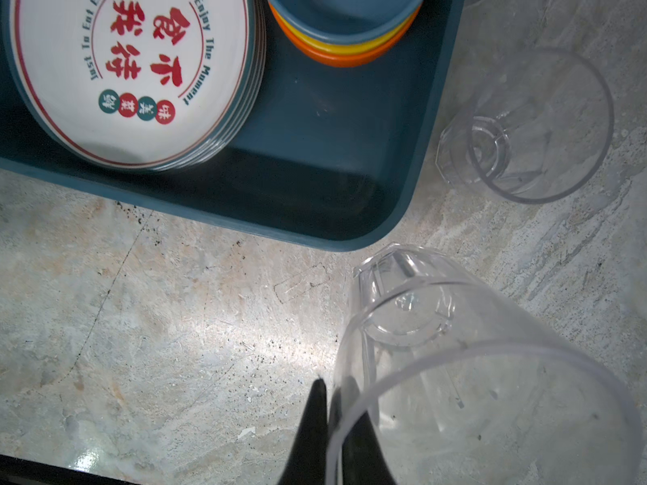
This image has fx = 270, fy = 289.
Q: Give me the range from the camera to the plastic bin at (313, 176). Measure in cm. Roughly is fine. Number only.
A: 25
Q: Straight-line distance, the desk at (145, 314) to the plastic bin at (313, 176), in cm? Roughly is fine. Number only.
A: 22
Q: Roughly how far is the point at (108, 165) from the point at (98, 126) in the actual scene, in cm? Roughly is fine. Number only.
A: 4
